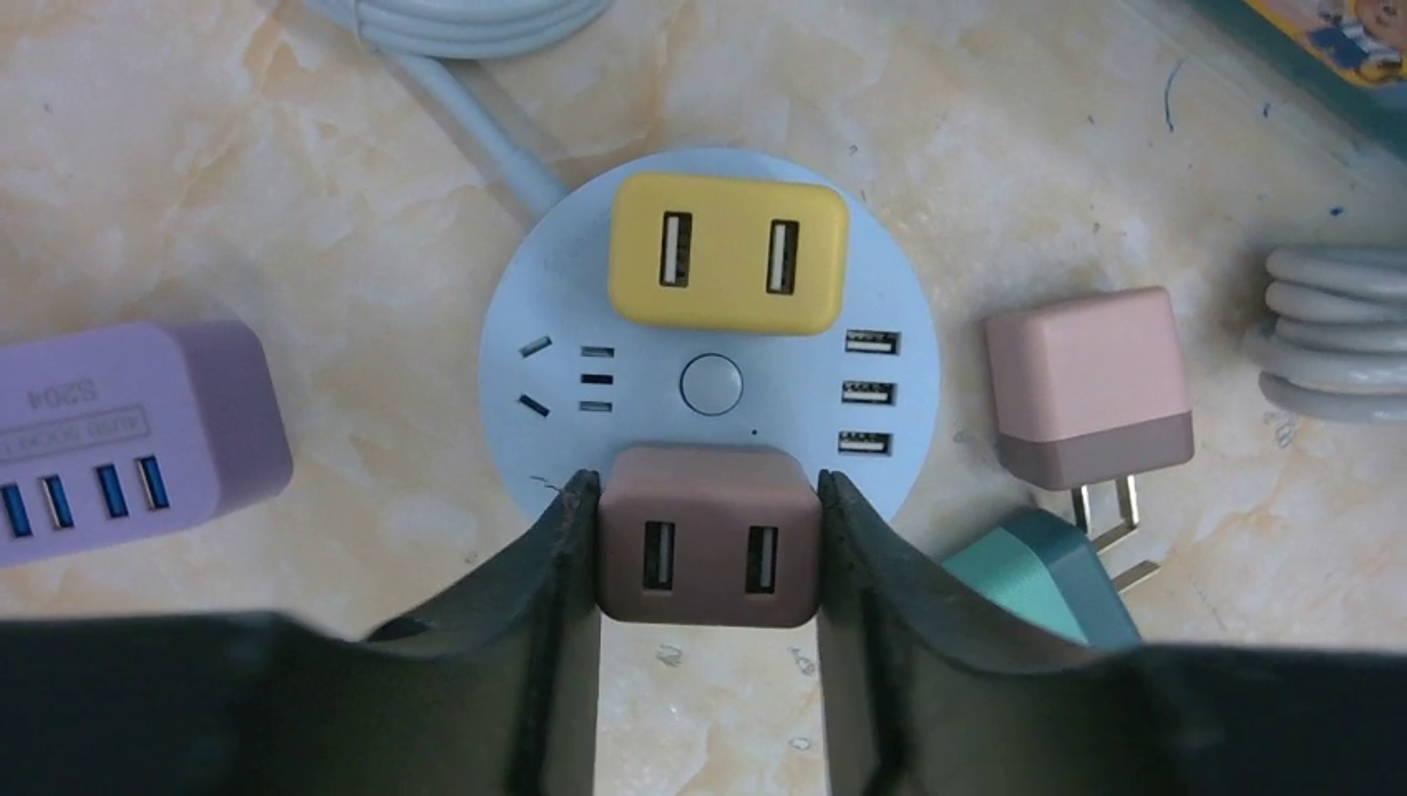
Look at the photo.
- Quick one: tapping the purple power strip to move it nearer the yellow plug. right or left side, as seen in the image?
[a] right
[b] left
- b
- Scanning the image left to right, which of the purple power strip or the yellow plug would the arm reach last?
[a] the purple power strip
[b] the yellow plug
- b
